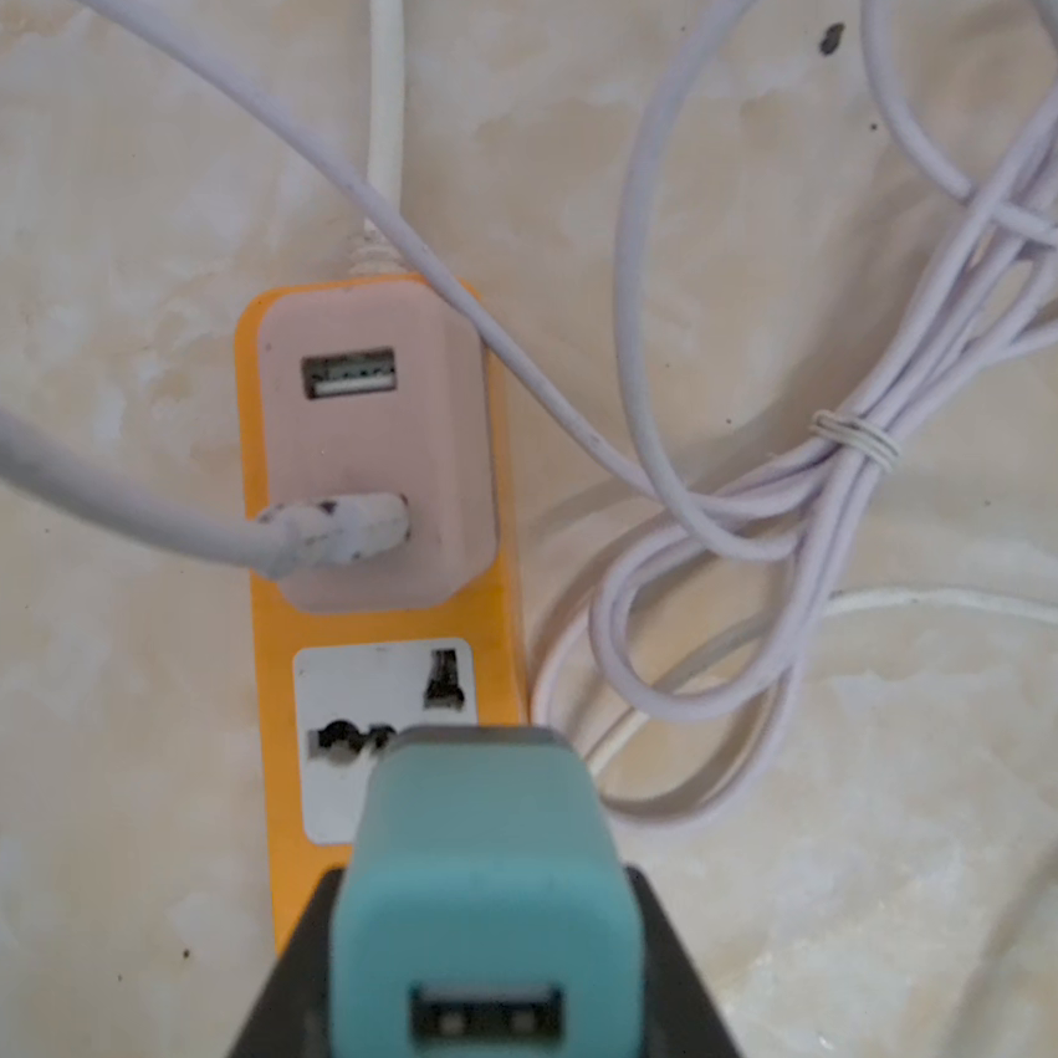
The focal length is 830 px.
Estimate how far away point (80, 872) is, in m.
0.191
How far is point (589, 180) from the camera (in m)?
0.181
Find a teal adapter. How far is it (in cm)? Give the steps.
Location: (487, 915)
Endpoints: (331, 978), (643, 978)
Size in the image = 643 − 331 = 312 px
True size ≈ 2.5 cm
Depth = focal length × true size / size in the image = 830 × 2.5 / 312 = 6.7 cm
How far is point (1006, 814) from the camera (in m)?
0.170
